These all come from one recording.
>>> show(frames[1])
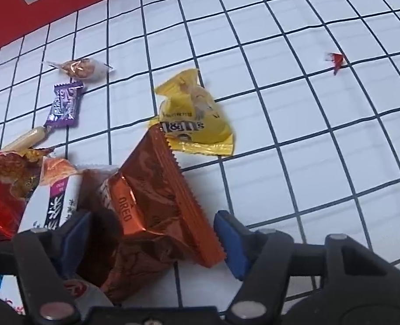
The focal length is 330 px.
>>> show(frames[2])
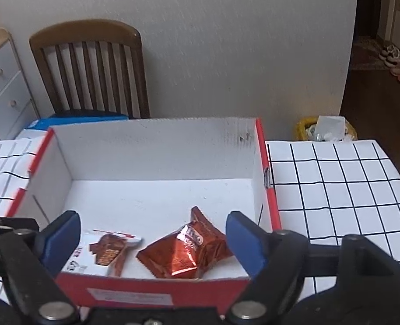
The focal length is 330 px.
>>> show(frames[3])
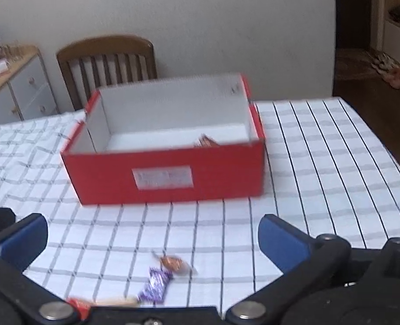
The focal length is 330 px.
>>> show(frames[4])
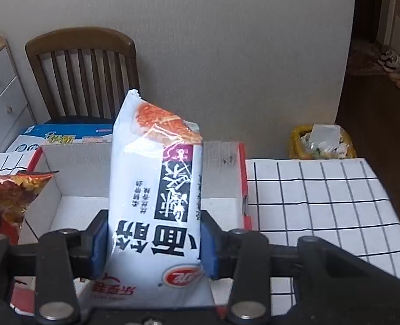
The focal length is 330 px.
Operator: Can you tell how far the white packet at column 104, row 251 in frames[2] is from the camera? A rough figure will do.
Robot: About 14 inches
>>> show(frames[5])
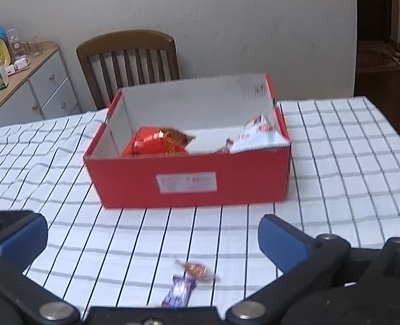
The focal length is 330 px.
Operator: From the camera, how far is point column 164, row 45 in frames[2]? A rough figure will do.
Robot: About 42 inches
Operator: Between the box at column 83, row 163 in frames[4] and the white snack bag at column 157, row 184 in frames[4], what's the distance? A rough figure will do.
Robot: About 13 inches
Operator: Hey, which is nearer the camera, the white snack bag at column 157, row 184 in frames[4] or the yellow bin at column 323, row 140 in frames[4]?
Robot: The white snack bag
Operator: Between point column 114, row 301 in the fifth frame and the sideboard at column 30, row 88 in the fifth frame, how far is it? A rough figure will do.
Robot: About 37 inches
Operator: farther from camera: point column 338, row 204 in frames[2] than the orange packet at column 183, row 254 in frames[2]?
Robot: Yes
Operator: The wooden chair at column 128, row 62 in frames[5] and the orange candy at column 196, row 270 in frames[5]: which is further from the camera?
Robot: The wooden chair
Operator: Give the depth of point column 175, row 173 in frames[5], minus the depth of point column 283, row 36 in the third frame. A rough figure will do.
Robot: -32 inches
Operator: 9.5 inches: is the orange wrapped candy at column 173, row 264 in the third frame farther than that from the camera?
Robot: Yes
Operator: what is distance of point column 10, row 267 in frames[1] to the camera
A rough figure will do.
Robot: About 3 inches
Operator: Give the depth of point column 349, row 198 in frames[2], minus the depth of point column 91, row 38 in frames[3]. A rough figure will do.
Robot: -30 inches
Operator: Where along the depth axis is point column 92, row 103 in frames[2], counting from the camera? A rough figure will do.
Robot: About 46 inches
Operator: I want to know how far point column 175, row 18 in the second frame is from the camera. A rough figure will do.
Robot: About 40 inches
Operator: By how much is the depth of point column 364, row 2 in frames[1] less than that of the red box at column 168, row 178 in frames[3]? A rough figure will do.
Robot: 8 inches
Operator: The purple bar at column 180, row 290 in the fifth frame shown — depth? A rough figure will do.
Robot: About 14 inches
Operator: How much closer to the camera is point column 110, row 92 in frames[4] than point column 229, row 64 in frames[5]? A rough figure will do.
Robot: 7 inches
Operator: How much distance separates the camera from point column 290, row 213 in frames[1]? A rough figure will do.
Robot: About 7 inches
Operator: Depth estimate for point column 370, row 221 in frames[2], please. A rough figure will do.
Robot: About 16 inches
